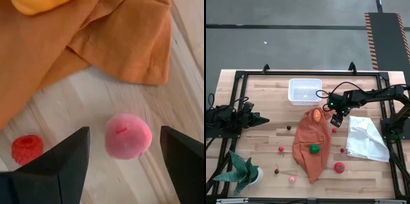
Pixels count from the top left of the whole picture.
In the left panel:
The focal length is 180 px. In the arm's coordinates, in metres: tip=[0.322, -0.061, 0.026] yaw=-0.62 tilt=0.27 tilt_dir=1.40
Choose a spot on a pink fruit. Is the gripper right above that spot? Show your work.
Pink fruit: at (127, 136)
Where the gripper would land: (128, 131)
Offset right in the image ≈ -0.001 m
Offset up in the image ≈ -0.004 m
Image right, in the arm's axes = (cos(yaw), sin(yaw)) = (cos(-0.62), sin(-0.62)) = (0.814, -0.581)
Image up, in the arm's axes = (-sin(yaw), cos(yaw)) = (0.581, 0.814)
Move = offset right × image right + offset up × image up = -0.001 × (0.814, -0.581) + (-0.004) × (0.581, 0.814) = (-0.003, -0.003) m
Goal = tip + move = (0.322, -0.061) + (-0.003, -0.003) = (0.319, -0.064) m
Length of the move = √((-0.003)² + (-0.003)²) = 0.004 m
Lined up (within 0.02 m)? 0.004 < 0.02, so yes
